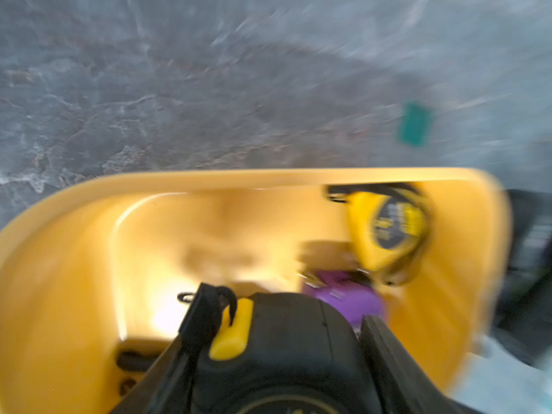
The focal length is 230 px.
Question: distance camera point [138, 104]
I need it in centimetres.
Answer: 12.3

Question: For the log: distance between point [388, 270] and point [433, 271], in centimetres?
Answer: 3.8

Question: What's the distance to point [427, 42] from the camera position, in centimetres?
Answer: 16.9

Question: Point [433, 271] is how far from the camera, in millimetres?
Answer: 182

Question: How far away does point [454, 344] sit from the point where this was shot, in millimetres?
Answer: 168

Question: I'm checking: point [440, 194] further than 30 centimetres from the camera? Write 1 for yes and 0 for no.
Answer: 0

